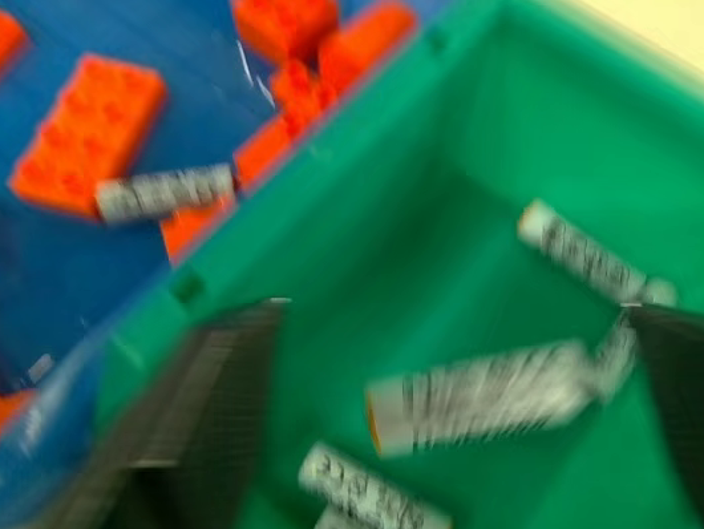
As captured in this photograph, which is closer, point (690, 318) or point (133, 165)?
point (690, 318)

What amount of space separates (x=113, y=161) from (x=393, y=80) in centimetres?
11.3

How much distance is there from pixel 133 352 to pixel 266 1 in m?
0.172

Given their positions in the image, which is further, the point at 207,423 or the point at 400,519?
the point at 400,519

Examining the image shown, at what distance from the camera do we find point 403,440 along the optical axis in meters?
0.163

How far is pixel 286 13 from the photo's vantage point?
0.216 m

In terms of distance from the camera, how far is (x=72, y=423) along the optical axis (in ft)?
0.346

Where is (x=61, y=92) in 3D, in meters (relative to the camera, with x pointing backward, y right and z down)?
(-0.216, -0.116, -0.069)

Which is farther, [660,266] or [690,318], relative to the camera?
[660,266]

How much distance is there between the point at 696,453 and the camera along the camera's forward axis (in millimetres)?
73

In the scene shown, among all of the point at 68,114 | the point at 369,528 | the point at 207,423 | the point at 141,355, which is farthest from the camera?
the point at 68,114

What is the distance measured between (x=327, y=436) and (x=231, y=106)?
13.6 cm

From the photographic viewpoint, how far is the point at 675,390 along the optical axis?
0.259 ft

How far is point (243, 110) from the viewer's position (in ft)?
0.710

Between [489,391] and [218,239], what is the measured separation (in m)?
0.102

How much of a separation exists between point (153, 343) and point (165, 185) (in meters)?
0.098

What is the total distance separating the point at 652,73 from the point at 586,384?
0.318ft

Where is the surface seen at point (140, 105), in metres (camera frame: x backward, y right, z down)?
(-0.206, -0.081, -0.061)

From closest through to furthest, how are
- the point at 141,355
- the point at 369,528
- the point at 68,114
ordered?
1. the point at 141,355
2. the point at 369,528
3. the point at 68,114

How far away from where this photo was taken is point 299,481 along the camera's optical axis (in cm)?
15.9

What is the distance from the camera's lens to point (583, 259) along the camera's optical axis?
0.610 feet

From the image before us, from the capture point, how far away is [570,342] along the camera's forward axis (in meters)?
0.181

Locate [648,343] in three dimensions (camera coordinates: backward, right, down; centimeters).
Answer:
(-8.9, 5.2, 1.4)
